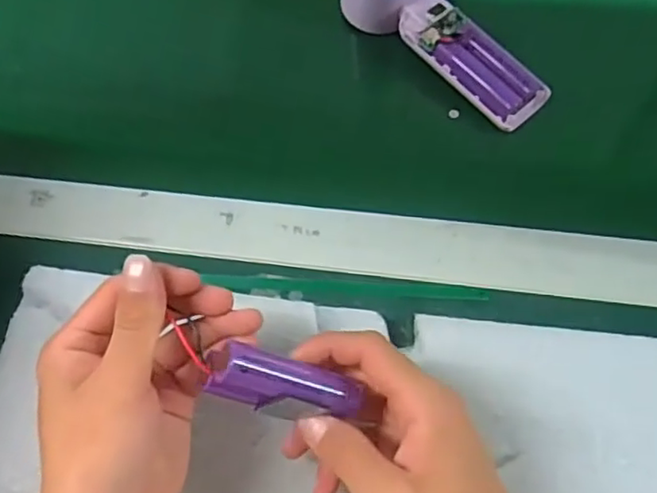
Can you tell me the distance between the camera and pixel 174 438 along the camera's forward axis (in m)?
0.28

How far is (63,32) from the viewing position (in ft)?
1.91

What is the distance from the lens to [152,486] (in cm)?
26.3

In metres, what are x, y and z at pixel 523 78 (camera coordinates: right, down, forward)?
(0.125, -0.108, 0.407)

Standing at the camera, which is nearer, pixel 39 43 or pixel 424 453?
pixel 424 453

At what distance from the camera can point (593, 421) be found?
32.5 cm

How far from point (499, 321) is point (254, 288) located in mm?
139

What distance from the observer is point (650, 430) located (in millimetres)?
324

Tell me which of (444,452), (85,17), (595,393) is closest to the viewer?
(444,452)

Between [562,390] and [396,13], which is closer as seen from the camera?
[562,390]

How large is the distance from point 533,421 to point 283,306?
5.69 inches

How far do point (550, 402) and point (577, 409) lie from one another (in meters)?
0.01

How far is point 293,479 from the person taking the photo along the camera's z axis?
1.041 feet

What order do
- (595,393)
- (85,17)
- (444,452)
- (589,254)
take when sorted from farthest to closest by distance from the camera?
(85,17)
(589,254)
(595,393)
(444,452)

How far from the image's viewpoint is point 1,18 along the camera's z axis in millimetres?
564

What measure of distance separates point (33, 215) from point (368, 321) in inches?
8.71

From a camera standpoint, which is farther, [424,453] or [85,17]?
[85,17]

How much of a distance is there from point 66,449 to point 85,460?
1.1 centimetres

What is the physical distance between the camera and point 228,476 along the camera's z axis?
32.1 centimetres

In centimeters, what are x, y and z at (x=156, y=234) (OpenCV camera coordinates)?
(-10.6, -0.7, 38.4)

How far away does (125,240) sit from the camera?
381mm

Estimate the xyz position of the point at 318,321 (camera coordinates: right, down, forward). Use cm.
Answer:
(-0.6, 4.2, 35.3)

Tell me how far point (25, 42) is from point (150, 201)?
0.30 meters
